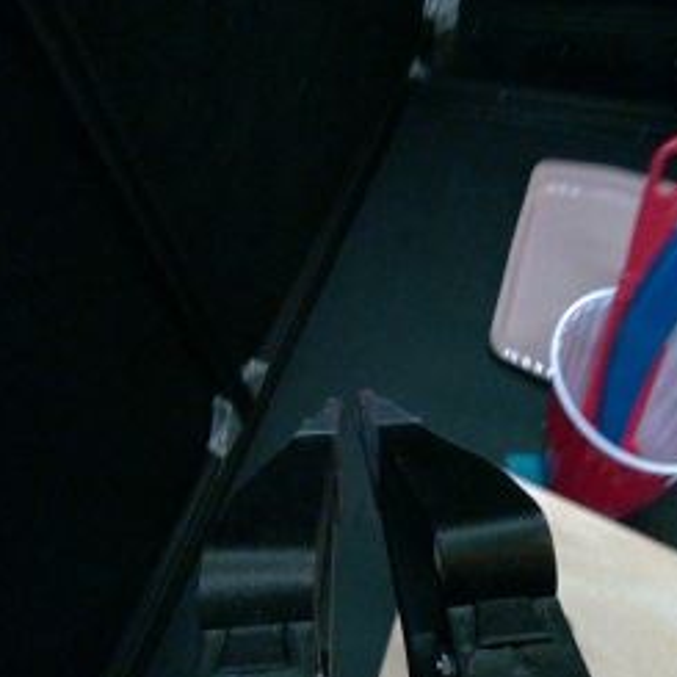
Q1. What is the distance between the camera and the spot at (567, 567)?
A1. 21.0 cm

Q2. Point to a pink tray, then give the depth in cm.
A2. (565, 269), 41.2 cm

